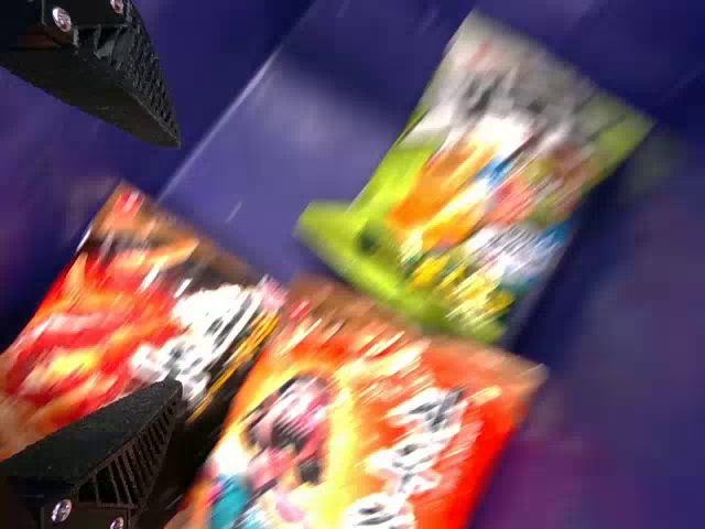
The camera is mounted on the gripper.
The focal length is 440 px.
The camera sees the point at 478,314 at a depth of 0.28 m.
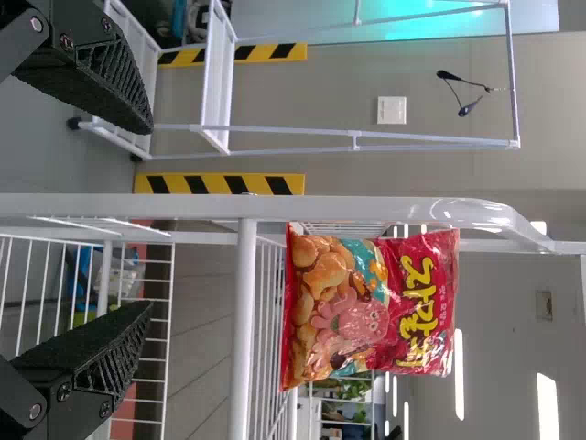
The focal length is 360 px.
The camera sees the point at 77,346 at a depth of 0.11 m.
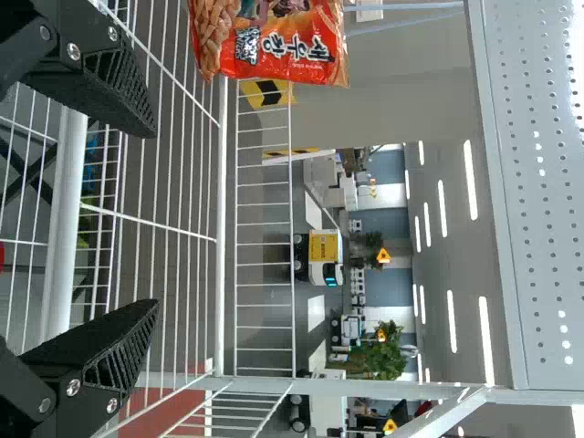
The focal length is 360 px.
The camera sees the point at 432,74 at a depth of 1.53 m.
